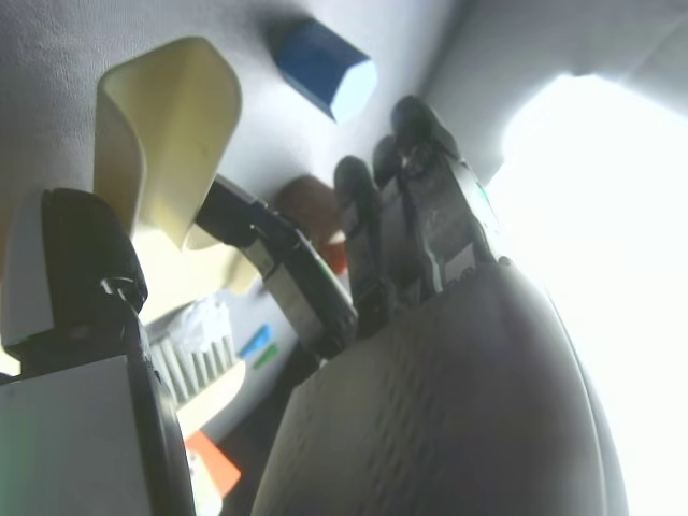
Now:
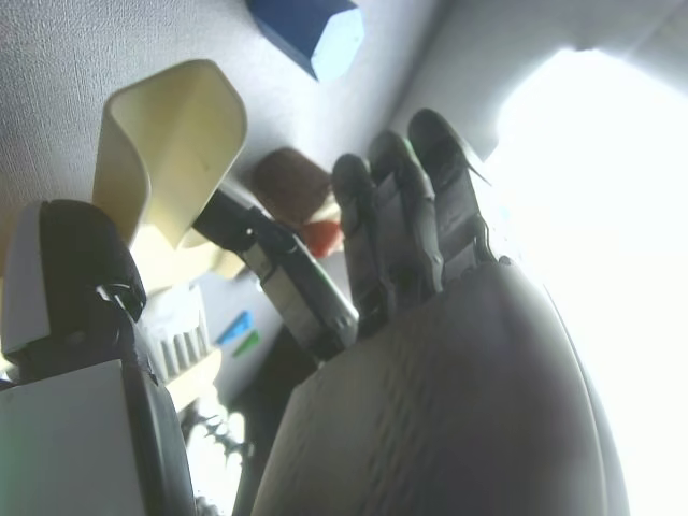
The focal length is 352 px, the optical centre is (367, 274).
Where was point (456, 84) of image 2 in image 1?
[462, 108]
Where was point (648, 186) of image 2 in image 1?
[649, 201]
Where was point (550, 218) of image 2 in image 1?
[557, 232]
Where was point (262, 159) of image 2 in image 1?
[284, 187]
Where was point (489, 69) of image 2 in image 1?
[493, 93]
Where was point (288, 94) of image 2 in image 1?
[307, 128]
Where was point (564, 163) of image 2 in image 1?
[568, 180]
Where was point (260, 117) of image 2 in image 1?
[282, 150]
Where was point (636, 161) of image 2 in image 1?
[637, 177]
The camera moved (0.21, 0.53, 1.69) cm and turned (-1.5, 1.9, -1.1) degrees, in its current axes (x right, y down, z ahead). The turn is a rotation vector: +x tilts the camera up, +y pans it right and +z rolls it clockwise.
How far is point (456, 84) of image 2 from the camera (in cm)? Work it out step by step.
Same point in image 1: (462, 108)
Lens distortion: small
Without the rotation = (462, 108) rotated by (1.5, -1.9, 1.1) degrees = (454, 100)
Shift in y = 100 - 84 = 16 px
Pixels from centre = 100 - 274 = -174 px
Depth = (focal length × move down - pixels from centre × move ahead) / shift = (352 × 0.53 - (-174) × 1.69) / 16 = (186.56 - (-294.06)) / 16 = 480.62 / 16 = 30.0 cm
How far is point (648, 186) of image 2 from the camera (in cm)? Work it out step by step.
Same point in image 1: (649, 201)
Lens distortion: small
Without the rotation = (649, 201) rotated by (1.5, -1.9, 1.1) degrees = (633, 199)
Shift in x = 633 - 648 = -15 px
Pixels from centre = 633 - 367 = 266 px
Depth = (focal length × move right - pixels from centre × move ahead) / shift = (352 × 0.21 - 266 × 1.69) / (-15) = (73.92 - 449.54) / (-15) = -375.62 / (-15) = 25.0 cm
